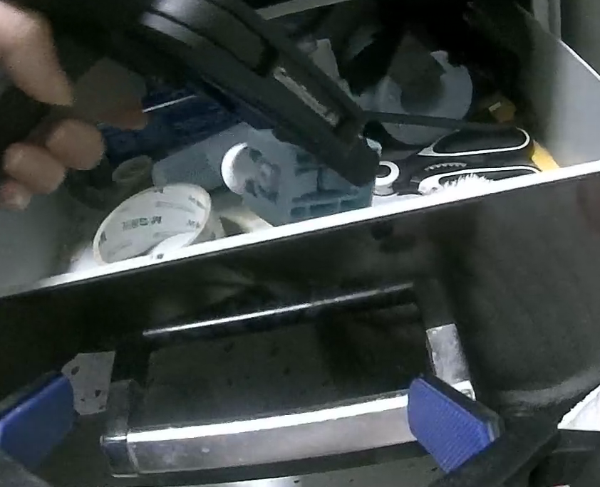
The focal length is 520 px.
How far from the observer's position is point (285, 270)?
0.175 meters

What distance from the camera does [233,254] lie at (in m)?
0.167

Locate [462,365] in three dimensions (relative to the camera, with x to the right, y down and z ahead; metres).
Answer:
(0.060, 0.044, 0.185)

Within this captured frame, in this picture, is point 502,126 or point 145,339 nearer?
point 145,339

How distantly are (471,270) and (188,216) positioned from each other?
0.778ft

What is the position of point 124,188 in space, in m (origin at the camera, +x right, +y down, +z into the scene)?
(-0.149, -0.048, 0.433)

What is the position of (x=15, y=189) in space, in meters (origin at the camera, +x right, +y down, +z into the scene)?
(-0.089, -0.018, 0.149)

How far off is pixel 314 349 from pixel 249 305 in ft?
0.095

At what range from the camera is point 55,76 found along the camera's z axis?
0.133m

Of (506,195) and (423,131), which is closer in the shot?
(506,195)

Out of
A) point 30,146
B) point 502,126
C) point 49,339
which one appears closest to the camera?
point 30,146

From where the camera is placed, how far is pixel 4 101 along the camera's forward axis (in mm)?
130

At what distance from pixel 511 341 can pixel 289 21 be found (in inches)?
12.37

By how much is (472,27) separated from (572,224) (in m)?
0.225

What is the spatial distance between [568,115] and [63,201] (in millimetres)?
405

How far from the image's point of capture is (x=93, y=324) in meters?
0.187

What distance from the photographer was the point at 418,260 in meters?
0.176

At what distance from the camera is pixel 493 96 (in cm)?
39.2

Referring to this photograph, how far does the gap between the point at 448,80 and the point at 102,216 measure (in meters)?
0.305

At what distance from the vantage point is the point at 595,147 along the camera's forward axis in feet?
0.940

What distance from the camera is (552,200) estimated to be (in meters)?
0.160

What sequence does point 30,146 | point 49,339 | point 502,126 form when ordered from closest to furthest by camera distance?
1. point 30,146
2. point 49,339
3. point 502,126

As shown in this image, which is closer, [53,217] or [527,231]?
[527,231]
